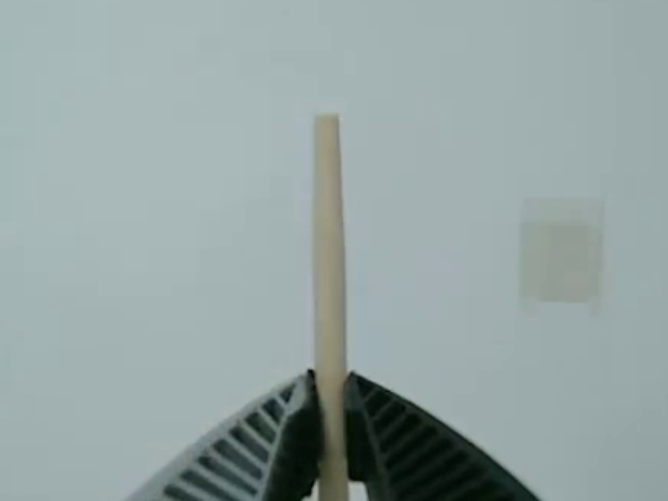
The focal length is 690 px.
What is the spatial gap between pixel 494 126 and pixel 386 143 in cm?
6.9

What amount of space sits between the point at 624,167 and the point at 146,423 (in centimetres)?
32.7

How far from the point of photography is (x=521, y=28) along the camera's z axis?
43.3 cm

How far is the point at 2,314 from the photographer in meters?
0.398

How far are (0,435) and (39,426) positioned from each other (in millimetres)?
20

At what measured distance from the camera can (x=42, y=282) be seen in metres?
0.402

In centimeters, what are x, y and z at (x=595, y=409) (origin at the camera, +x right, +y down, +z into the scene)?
(16.2, 9.9, 41.6)

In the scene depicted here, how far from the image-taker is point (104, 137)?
411 mm

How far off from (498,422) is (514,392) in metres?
0.020

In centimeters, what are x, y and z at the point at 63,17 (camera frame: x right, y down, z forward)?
(-15.4, -13.3, 41.6)

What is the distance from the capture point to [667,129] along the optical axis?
1.419 ft

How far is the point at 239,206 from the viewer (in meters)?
0.412

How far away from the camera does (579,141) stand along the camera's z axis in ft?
1.407

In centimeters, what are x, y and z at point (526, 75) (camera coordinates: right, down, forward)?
(12.1, -11.0, 43.1)

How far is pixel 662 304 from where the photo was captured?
0.423 m

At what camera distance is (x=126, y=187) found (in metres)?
0.409

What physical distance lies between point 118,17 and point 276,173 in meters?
0.127

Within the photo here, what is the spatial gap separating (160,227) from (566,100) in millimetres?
260
